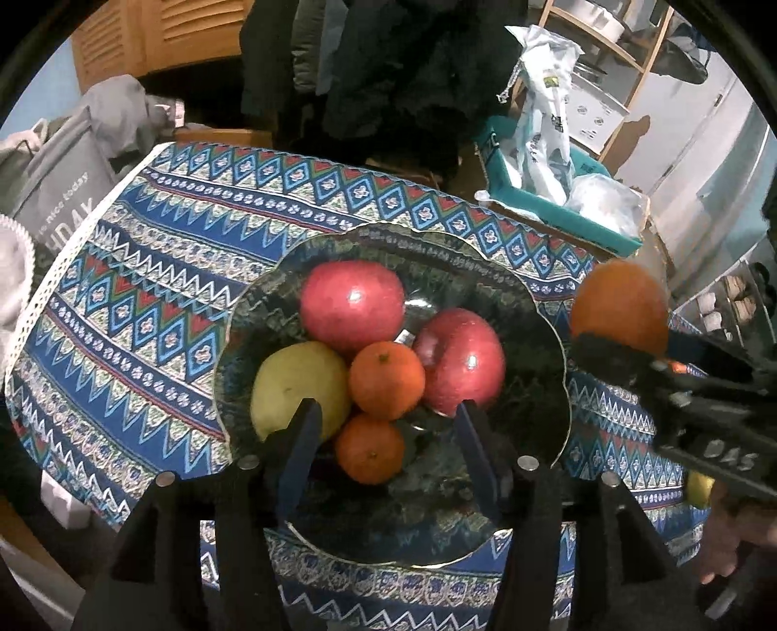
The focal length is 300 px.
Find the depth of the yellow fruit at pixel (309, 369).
about 0.162m
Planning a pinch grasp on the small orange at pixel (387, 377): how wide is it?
about 0.046m
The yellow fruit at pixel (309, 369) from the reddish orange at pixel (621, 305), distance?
about 0.163m
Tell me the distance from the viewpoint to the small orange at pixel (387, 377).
about 0.170m
